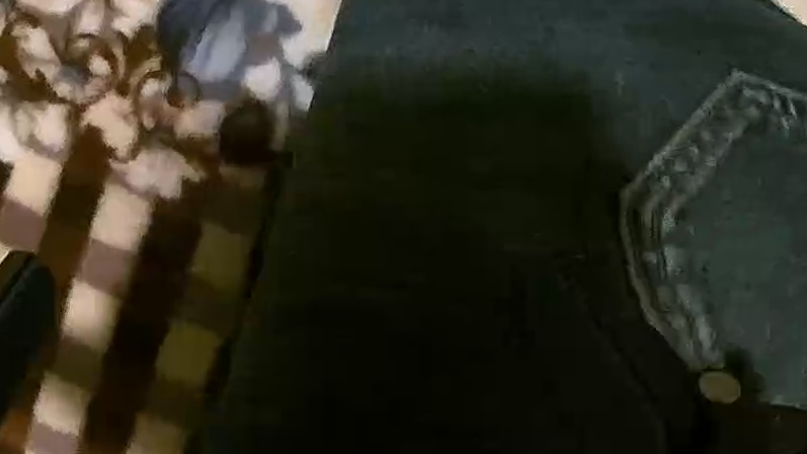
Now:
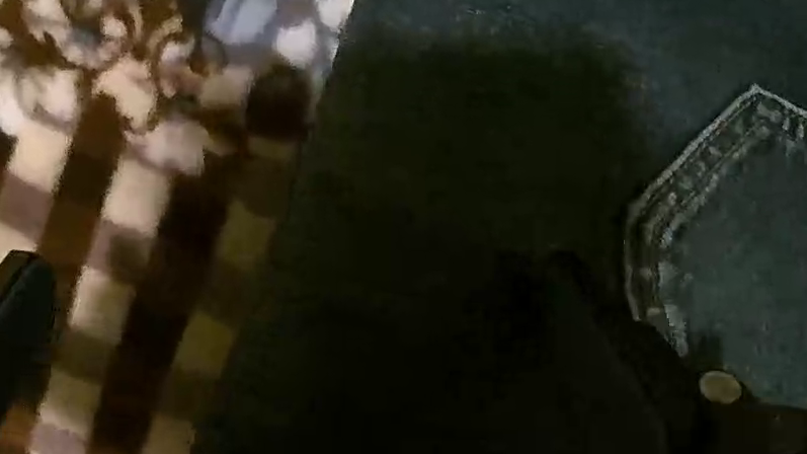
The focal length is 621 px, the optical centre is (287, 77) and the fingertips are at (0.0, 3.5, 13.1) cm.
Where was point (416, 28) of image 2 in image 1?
[390, 59]
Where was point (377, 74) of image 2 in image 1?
[354, 101]
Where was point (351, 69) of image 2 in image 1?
[330, 98]
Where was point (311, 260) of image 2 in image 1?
[291, 264]
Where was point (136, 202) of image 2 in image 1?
[120, 223]
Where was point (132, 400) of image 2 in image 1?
[118, 403]
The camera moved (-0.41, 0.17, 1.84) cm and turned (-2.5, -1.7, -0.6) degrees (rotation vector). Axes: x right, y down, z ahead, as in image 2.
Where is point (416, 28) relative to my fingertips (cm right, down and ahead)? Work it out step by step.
Match in image 1: (390, 59)
Lens distortion: small
Corrected for the turn = (390, 59) rotated by (2.5, 1.7, 0.6) degrees = (410, 33)
Shift in x = 410 − 416 = -6 px, too small to triangulate
Depth ≈ 15.6 cm
Right of the camera = (x − centre x) × depth / focal length = (416 − 287) × 15.6 / 621 = 3.2 cm
Down from the camera = (y − centre y) × depth / focal length = (28 − 77) × 15.6 / 621 = -1.2 cm
Offset = (right, down, depth) − fingertips = (3.2, -1.2, 15.6) − (0.0, 3.5, 13.1) = (3.2, -4.7, 2.5) cm
Is that point where the fingertips would close? no
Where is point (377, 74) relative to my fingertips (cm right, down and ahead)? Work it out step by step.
Match in image 1: (354, 101)
Lens distortion: small
Corrected for the turn = (354, 101) rotated by (2.5, 1.7, 0.6) degrees = (373, 75)
Shift in x = 373 − 377 = -4 px, too small to triangulate
Depth ≈ 15.3 cm
Right of the camera = (x − centre x) × depth / focal length = (377 − 287) × 15.3 / 621 = 2.2 cm
Down from the camera = (y − centre y) × depth / focal length = (74 − 77) × 15.3 / 621 = -0.1 cm
Offset = (right, down, depth) − fingertips = (2.2, -0.1, 15.3) − (0.0, 3.5, 13.1) = (2.2, -3.6, 2.2) cm
Is that point where the fingertips would close? no
